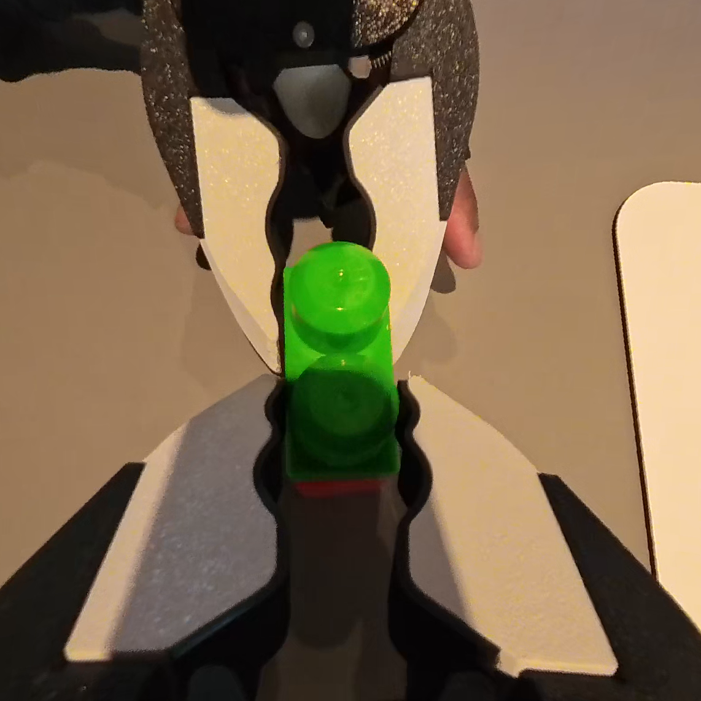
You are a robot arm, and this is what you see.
Q: distance between the spot at pixel [334, 693] and the spot at pixel [272, 694]? Report lengths in cm. Tell me briefly.
Straight line: 2.2 centimetres.
quick q: the spot at pixel [419, 653] farther from cam than the spot at pixel [334, 693]?
no
ok so the spot at pixel [339, 417] and the spot at pixel [618, 35], which one is further away from the camera in this shot
Tell me briefly.
The spot at pixel [618, 35], by depth.
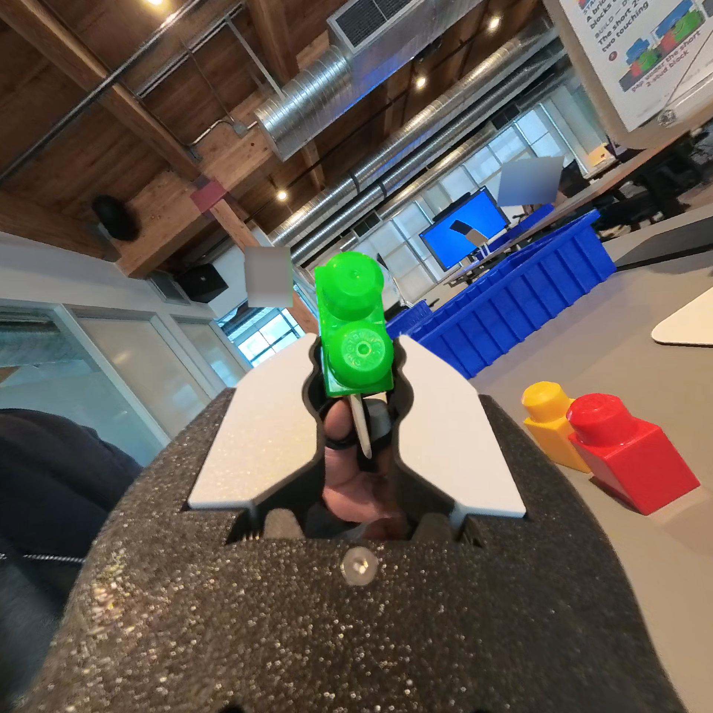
Q: distance between the spot at pixel [39, 528] and the blue ribbed bin at [513, 304]? Report lengths in cm. Tell me briefly.
Straight line: 59.4 centimetres.
quick q: the spot at pixel [240, 20] farther from cam than the spot at pixel [39, 528]?
yes
ok so the blue ribbed bin at [513, 304] and the spot at pixel [680, 26], which one is further away from the camera in this shot
Tell me briefly.
The blue ribbed bin at [513, 304], by depth.
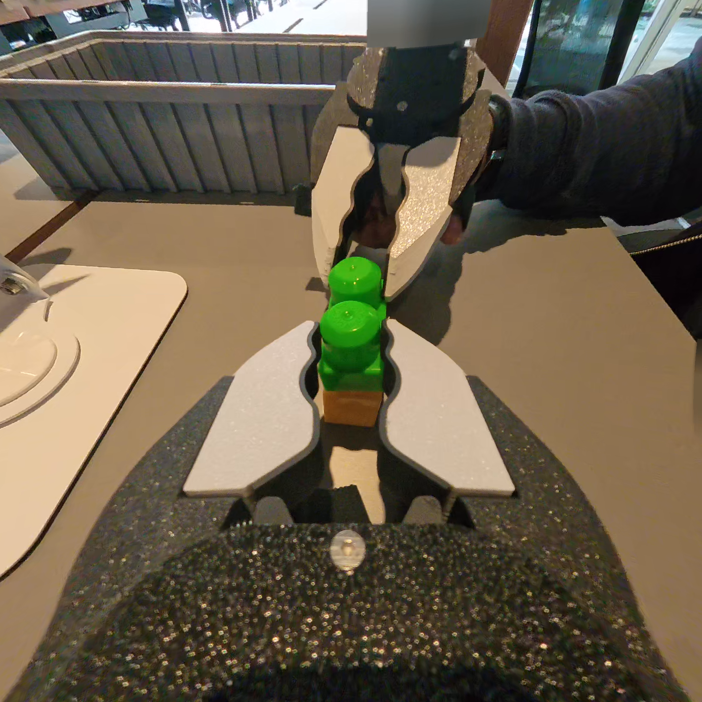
Q: distance between the green two-stud block at [351, 342] and the orange block at [351, 408]? Report lengths in cm. Tell me briefly.
Straight line: 5.2 centimetres.
quick q: the dark sleeve at [588, 152] farther from cam than the grey slatted crate at [171, 133]?
no
ok so the white board at [95, 361] and the orange block at [351, 408], which one is further away from the camera in this shot
Tell me briefly.
The white board, by depth.
